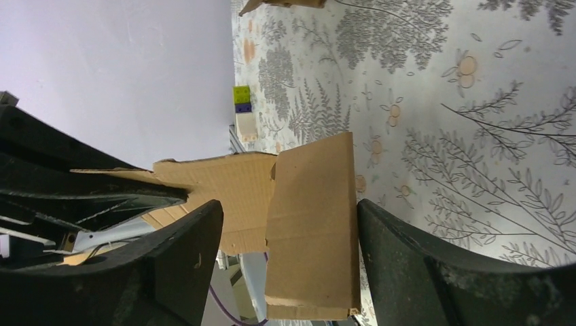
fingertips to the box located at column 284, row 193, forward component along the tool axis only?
12 mm
